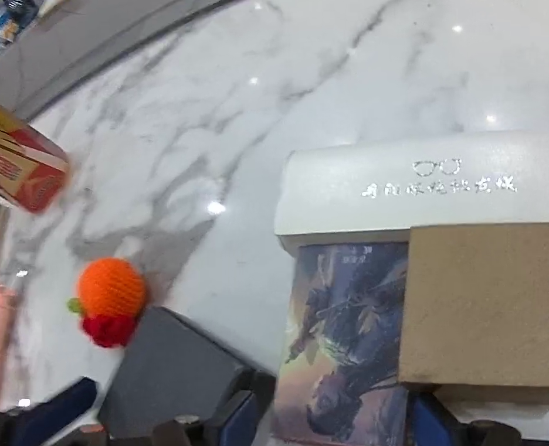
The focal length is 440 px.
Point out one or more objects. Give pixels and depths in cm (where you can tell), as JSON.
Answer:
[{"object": "illustrated book", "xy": [345, 342], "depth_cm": 16.0}, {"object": "white glasses case", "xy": [450, 190]}, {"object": "brown carton", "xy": [485, 307], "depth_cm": 12.7}, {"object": "marble worktop", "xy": [345, 49]}]

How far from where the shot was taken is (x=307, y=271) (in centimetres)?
18.5

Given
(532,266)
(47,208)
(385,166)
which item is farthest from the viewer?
(47,208)

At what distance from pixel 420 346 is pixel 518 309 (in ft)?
0.116

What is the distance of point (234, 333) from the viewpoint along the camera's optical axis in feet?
0.730

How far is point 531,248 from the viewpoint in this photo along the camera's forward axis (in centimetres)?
12.8

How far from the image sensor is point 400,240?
17.0 centimetres

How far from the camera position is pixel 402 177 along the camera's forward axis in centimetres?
18.0

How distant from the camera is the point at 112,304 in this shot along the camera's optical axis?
0.785ft

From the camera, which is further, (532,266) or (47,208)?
(47,208)

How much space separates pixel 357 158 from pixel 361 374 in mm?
98

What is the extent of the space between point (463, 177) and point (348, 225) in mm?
52

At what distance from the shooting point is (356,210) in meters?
0.183

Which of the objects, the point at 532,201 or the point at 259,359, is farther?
the point at 259,359

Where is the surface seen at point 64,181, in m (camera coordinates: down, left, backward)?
(-0.049, 0.211, -0.401)

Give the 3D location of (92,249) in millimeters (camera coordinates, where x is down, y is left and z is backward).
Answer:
(16, 147, -331)

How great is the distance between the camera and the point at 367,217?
0.178 meters
